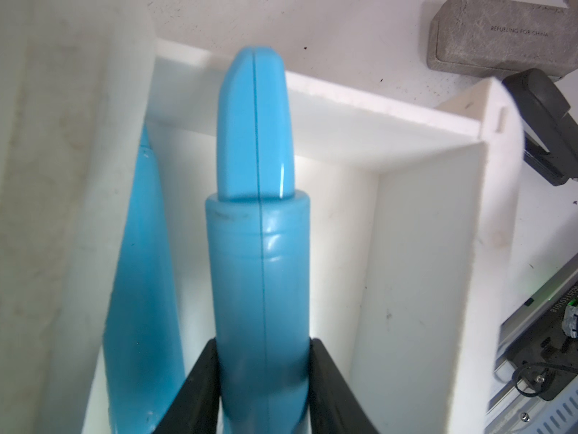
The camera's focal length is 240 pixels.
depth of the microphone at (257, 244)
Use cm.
6.5
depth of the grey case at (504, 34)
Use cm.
30.4
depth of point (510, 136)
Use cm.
9.7
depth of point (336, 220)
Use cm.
14.4
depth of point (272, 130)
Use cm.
6.5
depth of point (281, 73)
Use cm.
6.7
